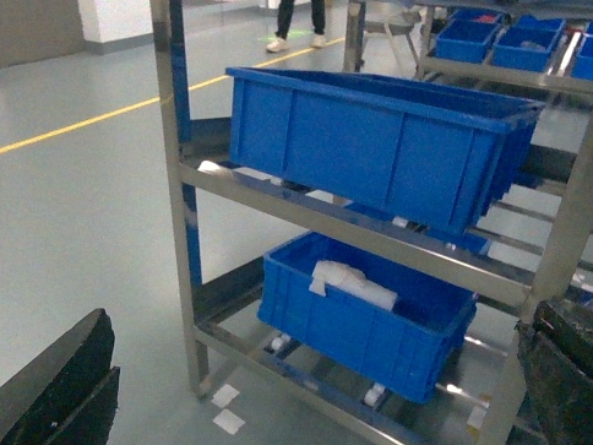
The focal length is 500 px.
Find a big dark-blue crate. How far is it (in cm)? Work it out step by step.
Location: (402, 346)
Edge pixels: (265, 258), (450, 351)
Apparent span = √((450 − 265)² + (351 − 258)²) = 207 px
True span ≈ 41.4 cm
Depth = focal length × true span ÷ apparent span = 500 × 41.4 ÷ 207 = 100.0 cm
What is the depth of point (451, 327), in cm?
92.4
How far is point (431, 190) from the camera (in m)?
0.71
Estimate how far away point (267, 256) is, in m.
1.08
